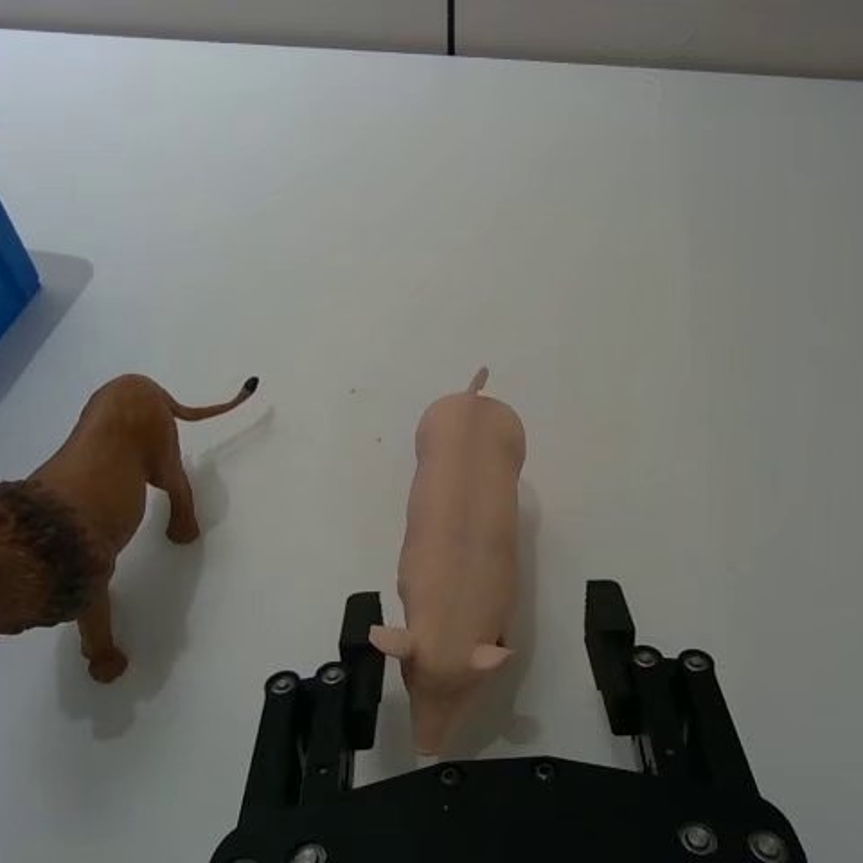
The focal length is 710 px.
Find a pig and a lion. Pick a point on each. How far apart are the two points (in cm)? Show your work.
Pig: pixel (462, 520), depth ≈ 16.6 cm
Lion: pixel (47, 520), depth ≈ 14.7 cm
Gap in the image plane ≈ 8.7 cm
Depth gap = 16.6 - 14.7 = 1.9 cm
Straight-line distance = √(gap in the image plane² + depth gap²) = √(8.7² + 1.9²) = 8.9 cm
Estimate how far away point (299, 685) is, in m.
0.144
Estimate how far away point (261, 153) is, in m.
0.359
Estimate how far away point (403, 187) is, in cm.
34.0
